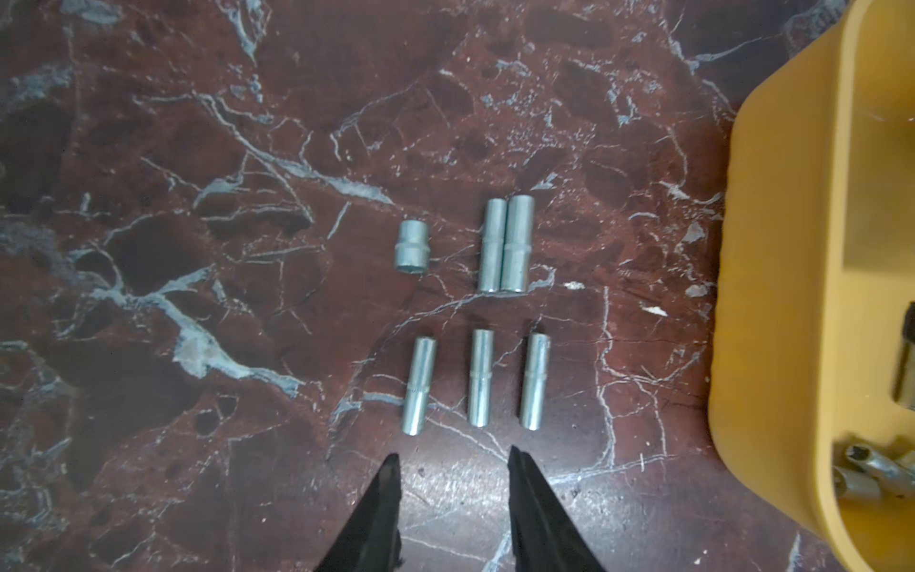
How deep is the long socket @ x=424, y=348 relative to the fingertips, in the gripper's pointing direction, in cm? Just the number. 7.0
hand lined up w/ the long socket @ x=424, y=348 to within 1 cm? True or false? false
